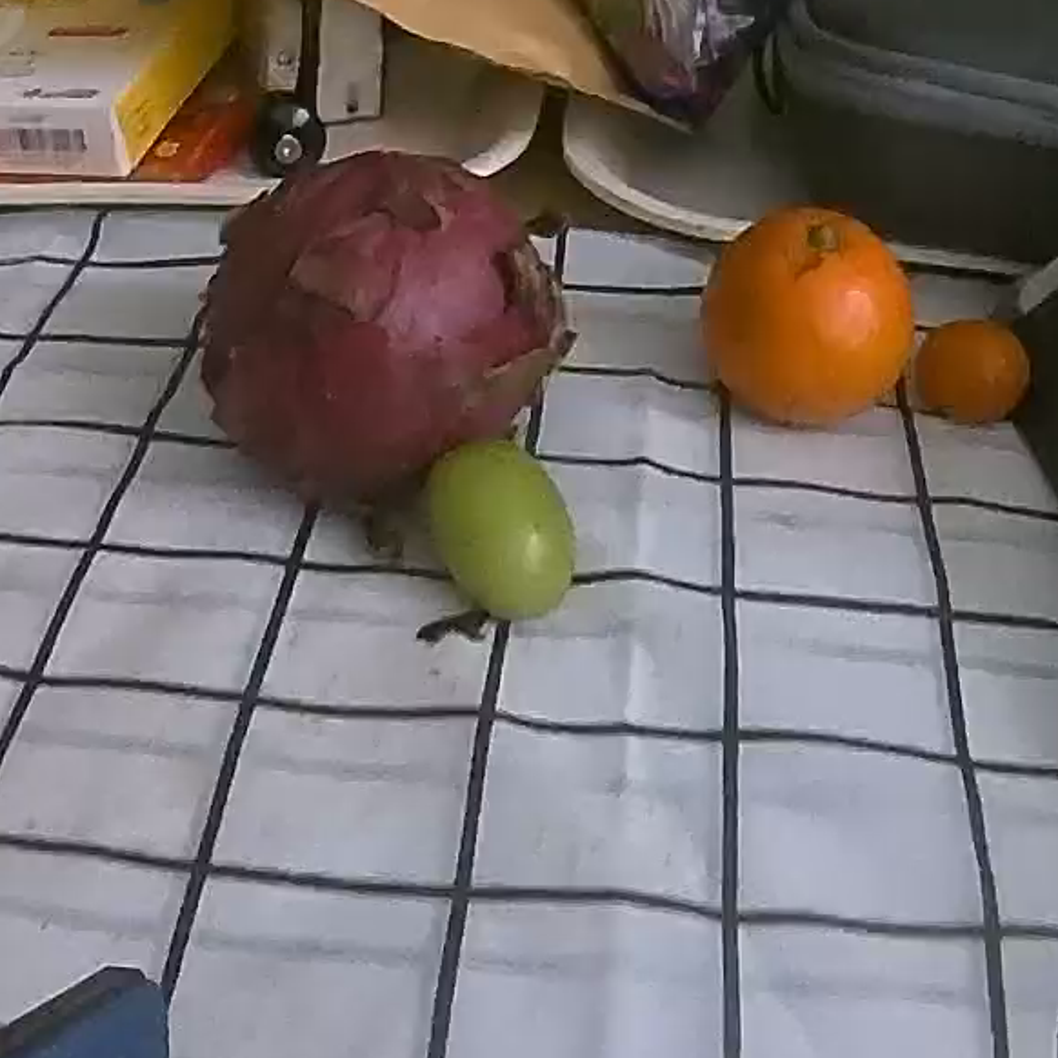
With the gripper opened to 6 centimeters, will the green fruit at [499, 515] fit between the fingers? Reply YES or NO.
YES
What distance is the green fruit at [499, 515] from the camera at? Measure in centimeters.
26.8 centimeters
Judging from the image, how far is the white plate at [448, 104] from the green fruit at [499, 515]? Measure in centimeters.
23.4 centimeters
